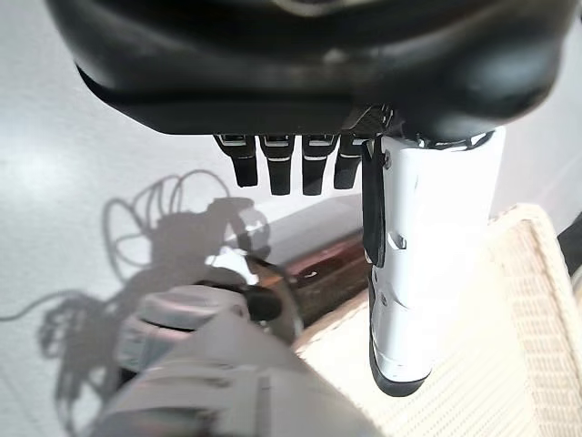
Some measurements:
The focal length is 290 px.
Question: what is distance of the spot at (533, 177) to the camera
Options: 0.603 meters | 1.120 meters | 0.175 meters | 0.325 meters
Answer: 0.603 meters

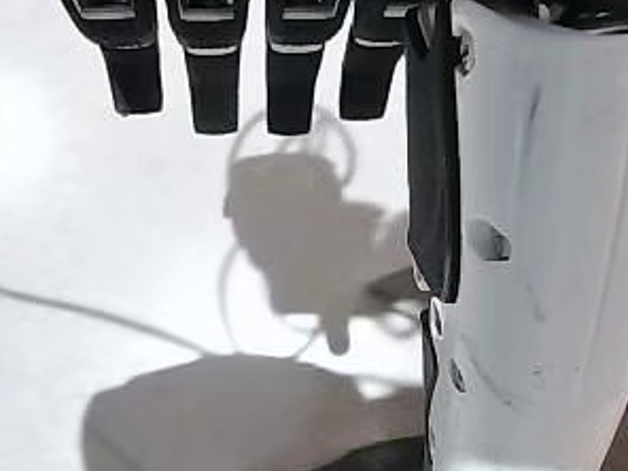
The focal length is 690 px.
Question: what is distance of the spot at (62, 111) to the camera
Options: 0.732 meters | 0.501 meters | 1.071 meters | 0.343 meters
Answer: 0.501 meters

